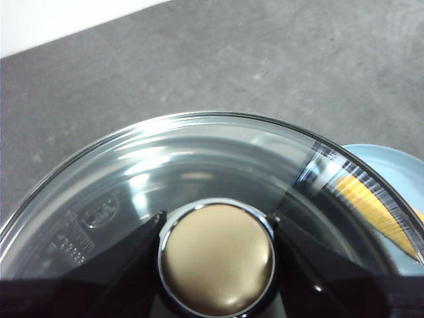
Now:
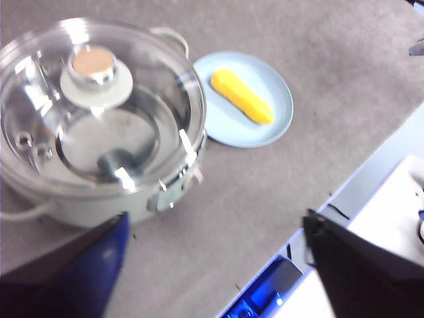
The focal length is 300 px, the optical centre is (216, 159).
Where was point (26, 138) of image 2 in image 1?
out of view
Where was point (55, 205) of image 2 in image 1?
out of view
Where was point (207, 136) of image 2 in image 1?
hidden
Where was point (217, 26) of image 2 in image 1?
[320, 105]
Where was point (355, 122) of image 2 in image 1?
out of view
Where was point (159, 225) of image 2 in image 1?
out of view
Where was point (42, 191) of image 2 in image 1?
out of view
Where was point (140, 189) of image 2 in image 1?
out of view
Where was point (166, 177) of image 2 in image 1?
out of view
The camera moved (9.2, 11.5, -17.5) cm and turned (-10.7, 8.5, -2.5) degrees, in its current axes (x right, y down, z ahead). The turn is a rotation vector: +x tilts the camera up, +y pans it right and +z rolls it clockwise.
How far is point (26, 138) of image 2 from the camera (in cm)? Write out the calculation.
Match in image 1: out of view, so can't triangulate
Estimated depth ≈ 34.0 cm
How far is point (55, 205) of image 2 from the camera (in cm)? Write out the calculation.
Match in image 1: out of view, so can't triangulate
Estimated depth ≈ 31.0 cm
